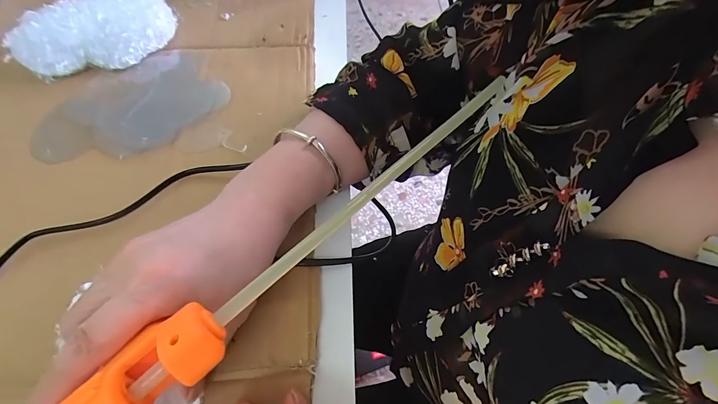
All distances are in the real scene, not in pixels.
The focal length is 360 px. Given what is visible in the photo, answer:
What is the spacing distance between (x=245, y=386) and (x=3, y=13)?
60.2 centimetres

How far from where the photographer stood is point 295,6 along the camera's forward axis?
1.560ft

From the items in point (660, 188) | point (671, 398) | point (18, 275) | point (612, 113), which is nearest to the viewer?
point (671, 398)

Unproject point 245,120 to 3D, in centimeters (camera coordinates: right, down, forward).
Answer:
(-10.8, -7.7, 34.4)

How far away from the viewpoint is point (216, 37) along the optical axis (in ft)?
1.415

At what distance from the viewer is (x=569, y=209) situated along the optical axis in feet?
0.605

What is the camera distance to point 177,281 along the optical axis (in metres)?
0.177

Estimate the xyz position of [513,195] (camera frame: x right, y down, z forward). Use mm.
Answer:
(95, -4, 222)

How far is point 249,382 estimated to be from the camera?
22.0cm

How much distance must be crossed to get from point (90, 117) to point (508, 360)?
1.357 feet

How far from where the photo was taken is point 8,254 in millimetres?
266

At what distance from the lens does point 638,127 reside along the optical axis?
161 millimetres

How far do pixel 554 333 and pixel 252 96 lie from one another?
33.4 cm

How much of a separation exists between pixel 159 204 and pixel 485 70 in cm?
27.0

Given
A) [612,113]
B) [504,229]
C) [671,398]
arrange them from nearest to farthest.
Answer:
[671,398]
[612,113]
[504,229]

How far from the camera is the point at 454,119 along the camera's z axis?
220 millimetres

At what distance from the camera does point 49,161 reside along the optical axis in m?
0.317

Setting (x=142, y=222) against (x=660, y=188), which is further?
(x=142, y=222)

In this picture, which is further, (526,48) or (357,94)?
(357,94)

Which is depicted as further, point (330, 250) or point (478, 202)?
point (330, 250)

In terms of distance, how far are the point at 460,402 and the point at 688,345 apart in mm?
172

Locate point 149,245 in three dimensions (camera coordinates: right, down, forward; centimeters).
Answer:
(-10.9, 2.3, 18.8)

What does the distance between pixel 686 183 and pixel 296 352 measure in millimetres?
219
